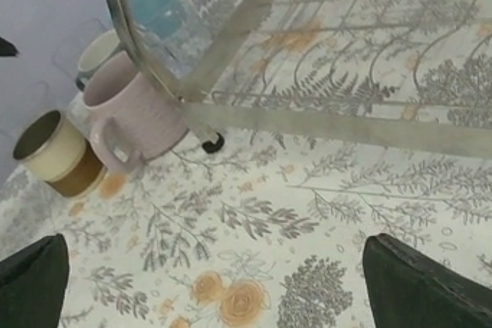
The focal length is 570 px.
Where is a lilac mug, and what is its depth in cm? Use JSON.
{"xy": [138, 123], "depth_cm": 58.3}
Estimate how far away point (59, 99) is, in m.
0.881
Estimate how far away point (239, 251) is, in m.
0.464
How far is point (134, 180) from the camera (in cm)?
61.5
